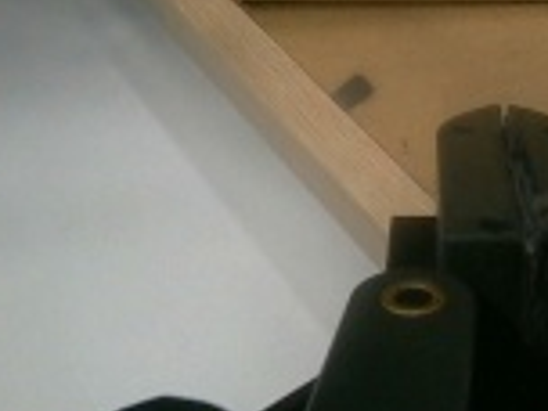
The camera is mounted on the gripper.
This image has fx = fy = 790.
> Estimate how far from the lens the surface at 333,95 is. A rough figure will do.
13 cm
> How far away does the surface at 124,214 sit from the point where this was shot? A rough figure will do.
16 cm
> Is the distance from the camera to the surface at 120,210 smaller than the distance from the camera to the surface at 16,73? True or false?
true
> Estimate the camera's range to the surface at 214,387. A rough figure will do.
14 cm
